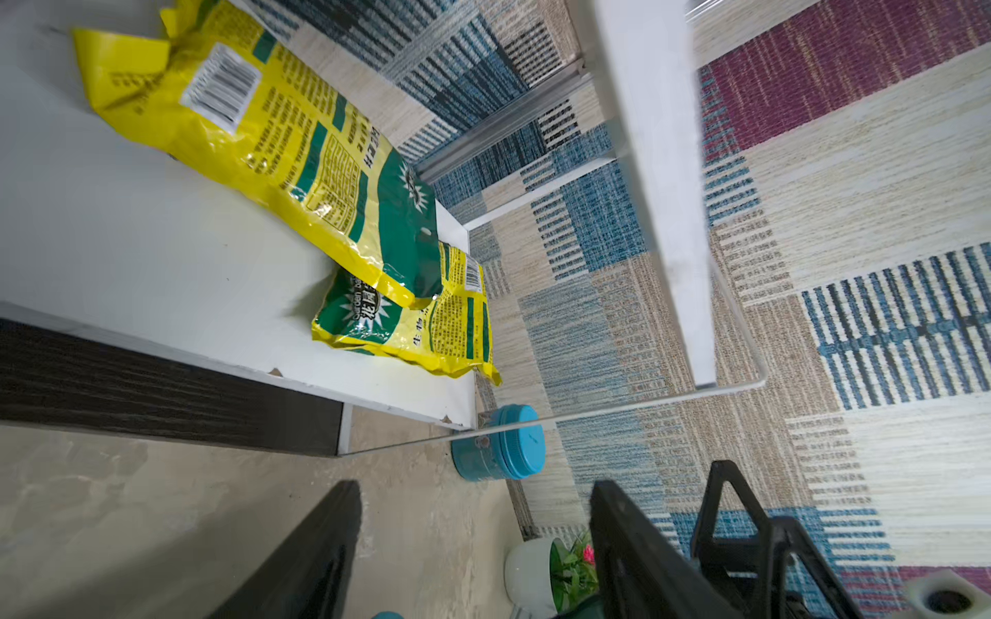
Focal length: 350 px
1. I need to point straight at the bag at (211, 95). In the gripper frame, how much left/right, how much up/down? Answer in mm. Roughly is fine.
105 to the left and 94 up
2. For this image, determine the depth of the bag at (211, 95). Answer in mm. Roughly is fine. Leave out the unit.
136
